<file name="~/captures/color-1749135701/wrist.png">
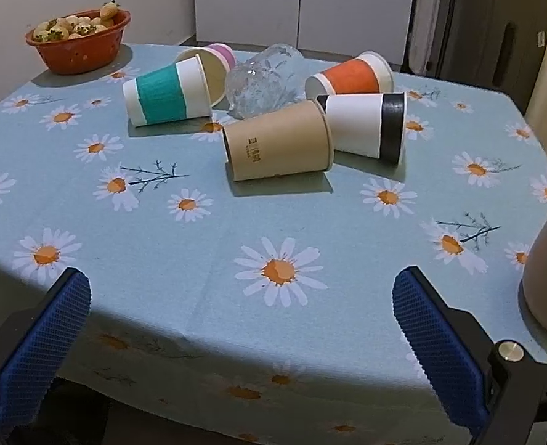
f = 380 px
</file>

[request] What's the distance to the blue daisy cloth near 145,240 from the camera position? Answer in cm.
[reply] 28.8
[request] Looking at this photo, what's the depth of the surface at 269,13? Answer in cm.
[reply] 152.5
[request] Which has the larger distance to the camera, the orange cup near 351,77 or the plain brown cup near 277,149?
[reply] orange cup
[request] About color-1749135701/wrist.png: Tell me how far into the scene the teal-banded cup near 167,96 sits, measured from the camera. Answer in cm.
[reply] 37.3
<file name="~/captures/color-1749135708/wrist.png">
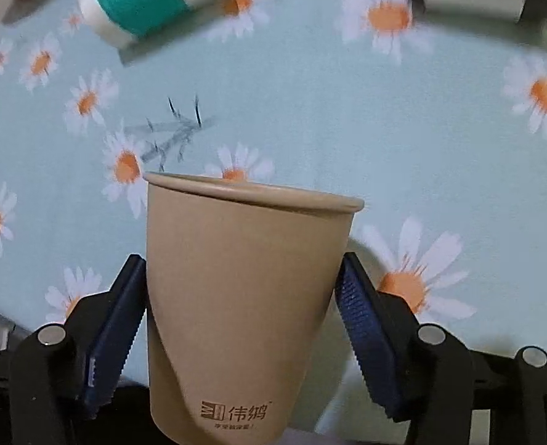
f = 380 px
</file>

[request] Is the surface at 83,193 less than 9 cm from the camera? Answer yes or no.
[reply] no
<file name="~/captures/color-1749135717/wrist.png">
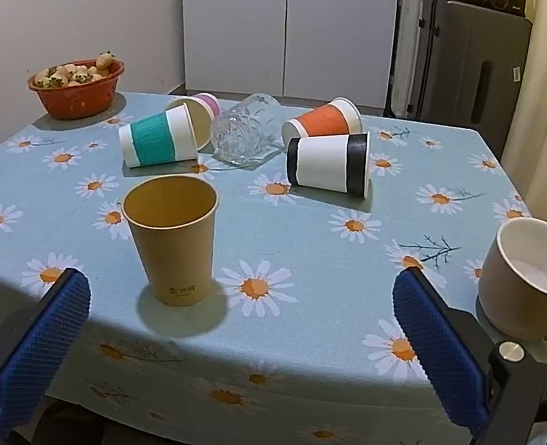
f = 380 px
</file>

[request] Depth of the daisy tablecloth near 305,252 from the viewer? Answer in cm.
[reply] 35.5
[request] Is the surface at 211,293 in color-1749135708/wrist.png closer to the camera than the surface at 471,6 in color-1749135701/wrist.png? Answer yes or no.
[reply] yes
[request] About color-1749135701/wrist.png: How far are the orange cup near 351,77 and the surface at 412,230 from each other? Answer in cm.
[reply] 19.7
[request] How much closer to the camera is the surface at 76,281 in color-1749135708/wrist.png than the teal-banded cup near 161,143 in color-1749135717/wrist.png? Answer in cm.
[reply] 21.6
